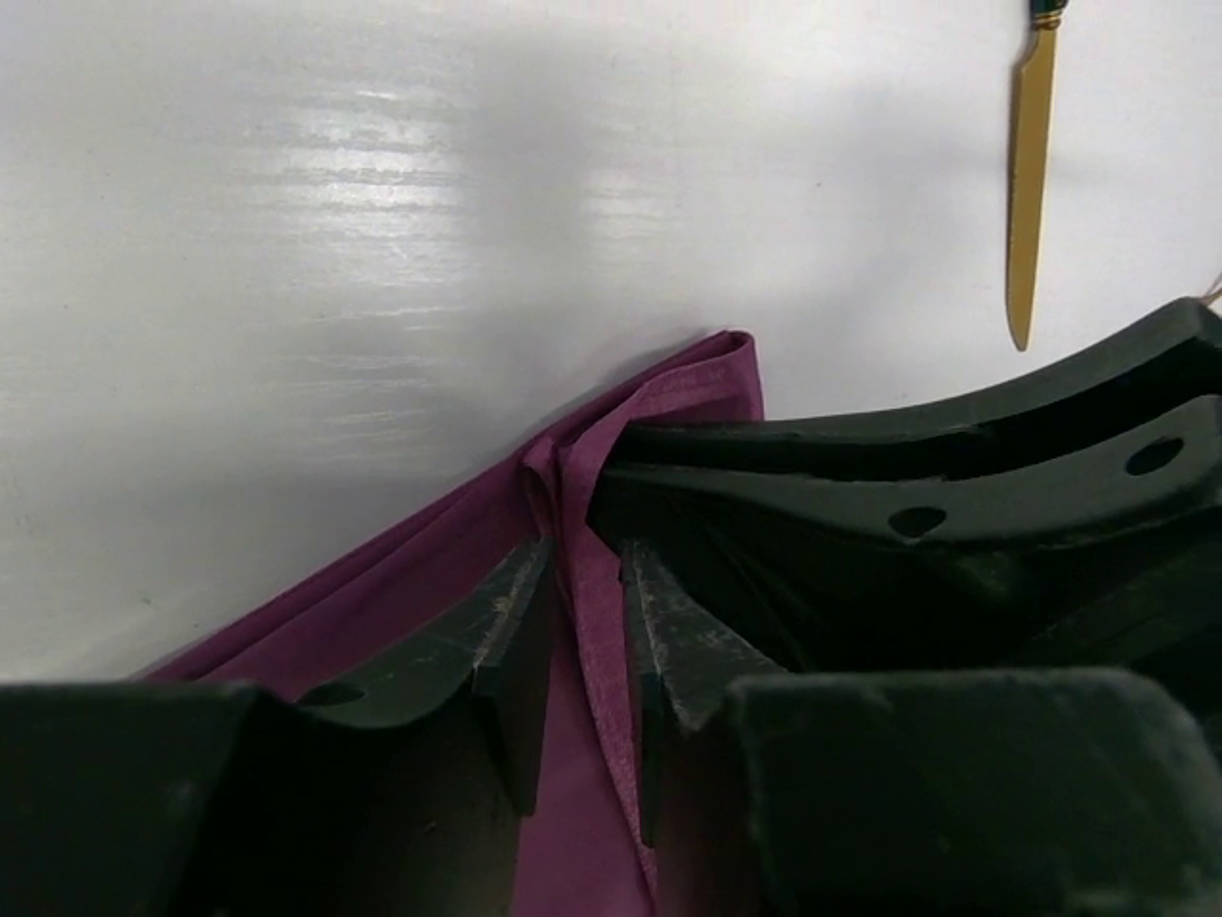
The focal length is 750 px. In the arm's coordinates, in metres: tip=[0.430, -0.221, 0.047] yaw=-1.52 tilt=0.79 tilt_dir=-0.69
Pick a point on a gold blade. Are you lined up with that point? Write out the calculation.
Gold blade: pixel (1033, 85)
Going straight down, the gripper lands at: (513, 501)
Error right in the image ≈ 0.187 m
Error up in the image ≈ 0.102 m
Image right, in the arm's axes = (cos(yaw), sin(yaw)) = (cos(-1.52), sin(-1.52)) = (0.051, -0.999)
Image up, in the arm's axes = (-sin(yaw), cos(yaw)) = (0.999, 0.051)
Move = error right * image right + error up * image up = 0.187 * (0.051, -0.999) + 0.102 * (0.999, 0.051) = (0.111, -0.182) m
New position = tip + move = (0.430, -0.221) + (0.111, -0.182) = (0.541, -0.403) m
Length of the move = sqrt(0.111^2 + (-0.182)^2) = 0.213 m
Lined up (within 0.02 m)? 0.213 >= 0.02, so no
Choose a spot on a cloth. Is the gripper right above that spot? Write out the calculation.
Cloth: pixel (583, 860)
Going straight down, the gripper lands at: (513, 501)
Error right in the image ≈ 0.017 m
Error up in the image ≈ -0.122 m
Image right, in the arm's axes = (cos(yaw), sin(yaw)) = (cos(-1.52), sin(-1.52)) = (0.051, -0.999)
Image up, in the arm's axes = (-sin(yaw), cos(yaw)) = (0.999, 0.051)
Move = error right * image right + error up * image up = 0.017 * (0.051, -0.999) + (-0.122) * (0.999, 0.051) = (-0.121, -0.023) m
New position = tip + move = (0.430, -0.221) + (-0.121, -0.023) = (0.309, -0.244) m
Length of the move = sqrt((-0.121)^2 + (-0.023)^2) = 0.123 m
Lined up (within 0.02 m)? 0.123 >= 0.02, so no
